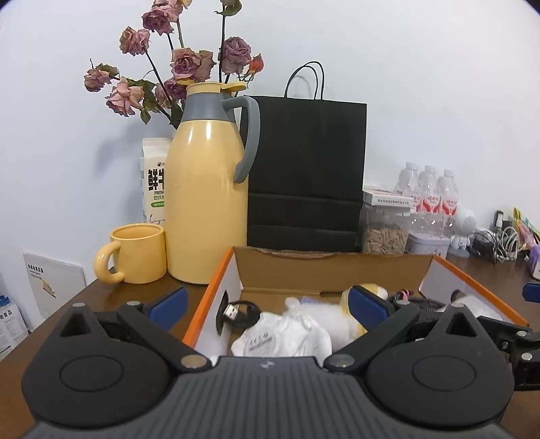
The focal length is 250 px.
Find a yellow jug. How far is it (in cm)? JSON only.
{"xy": [209, 165], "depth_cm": 34.0}
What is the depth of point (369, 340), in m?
0.069
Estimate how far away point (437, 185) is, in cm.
55.4
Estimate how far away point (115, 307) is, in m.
0.288
